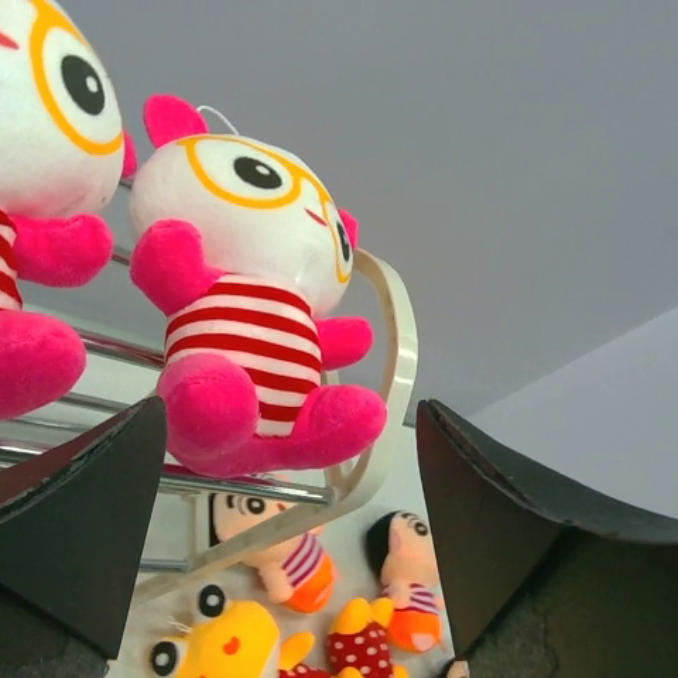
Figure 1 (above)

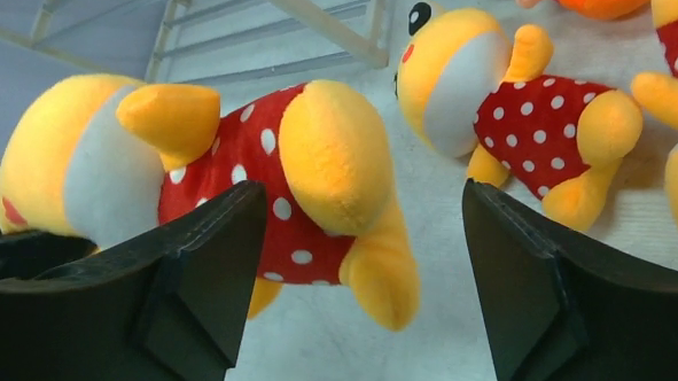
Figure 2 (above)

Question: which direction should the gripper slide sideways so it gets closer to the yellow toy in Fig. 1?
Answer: left

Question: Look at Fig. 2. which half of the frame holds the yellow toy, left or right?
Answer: right

